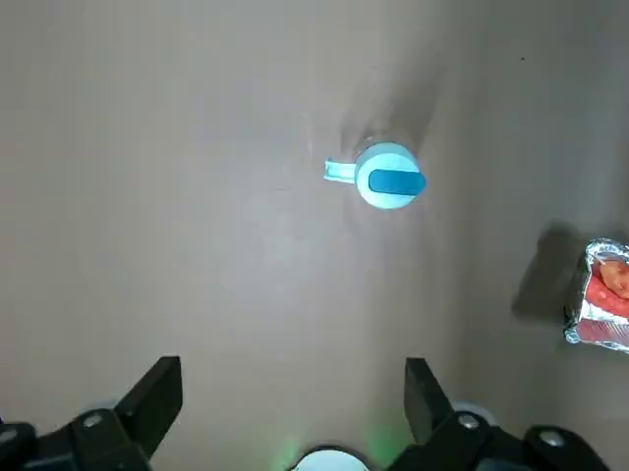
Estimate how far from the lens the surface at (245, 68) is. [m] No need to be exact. 0.53 m
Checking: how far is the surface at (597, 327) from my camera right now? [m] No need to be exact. 0.55 m
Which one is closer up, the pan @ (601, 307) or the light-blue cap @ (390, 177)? The light-blue cap
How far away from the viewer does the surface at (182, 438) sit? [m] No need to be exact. 0.73 m
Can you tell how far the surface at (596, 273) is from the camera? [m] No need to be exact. 0.54 m
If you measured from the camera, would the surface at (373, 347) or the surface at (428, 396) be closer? The surface at (428, 396)
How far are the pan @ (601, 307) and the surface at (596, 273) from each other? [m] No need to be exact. 0.05 m
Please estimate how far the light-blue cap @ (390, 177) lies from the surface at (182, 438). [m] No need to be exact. 0.67 m
